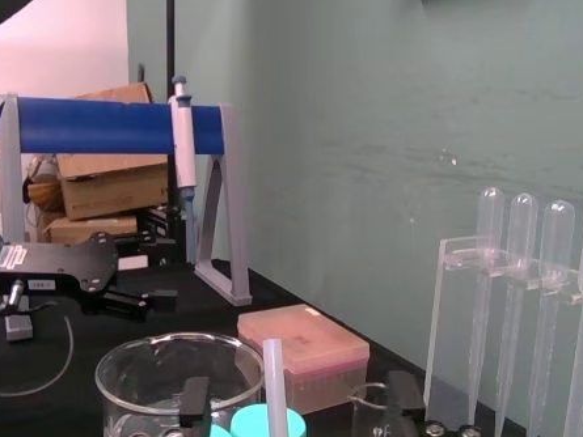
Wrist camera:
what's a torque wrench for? It tightens a bolt or nut to a set torque.
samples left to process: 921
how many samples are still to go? There are 921 samples left to process.
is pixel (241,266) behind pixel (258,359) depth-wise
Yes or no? Yes.
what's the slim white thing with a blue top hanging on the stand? A pipette
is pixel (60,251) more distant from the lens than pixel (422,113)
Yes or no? No.
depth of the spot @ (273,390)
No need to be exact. 173 mm.
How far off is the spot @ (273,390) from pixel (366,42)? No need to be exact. 947 mm.
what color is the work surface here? The things are sitting on a black surface.
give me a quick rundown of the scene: It's a lab-style bench against a grey-green wall, with a glass beaker, a pinkish plastic box and glass tubes in a clear rack. A pipette hangs on a stand with a blue bar, and part of a black robot arm is at the left. Cardboard boxes are piled in the background.
